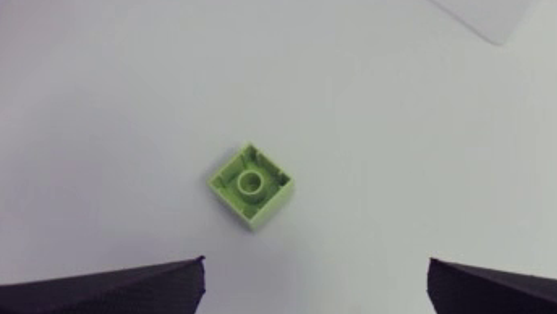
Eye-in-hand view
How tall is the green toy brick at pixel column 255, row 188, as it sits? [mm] 24 mm.
